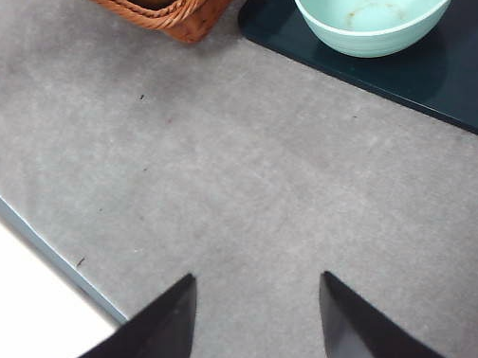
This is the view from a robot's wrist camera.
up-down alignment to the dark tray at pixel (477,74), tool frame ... 3.3 cm up
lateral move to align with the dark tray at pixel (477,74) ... 16.3 cm to the right
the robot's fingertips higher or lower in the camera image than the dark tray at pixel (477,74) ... lower
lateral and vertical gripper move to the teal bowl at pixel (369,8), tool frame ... 9.6 cm to the right, 8.0 cm up
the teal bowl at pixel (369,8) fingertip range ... 31.7 cm
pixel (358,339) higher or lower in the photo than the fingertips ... lower
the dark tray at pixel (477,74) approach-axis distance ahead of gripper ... 22.1 cm
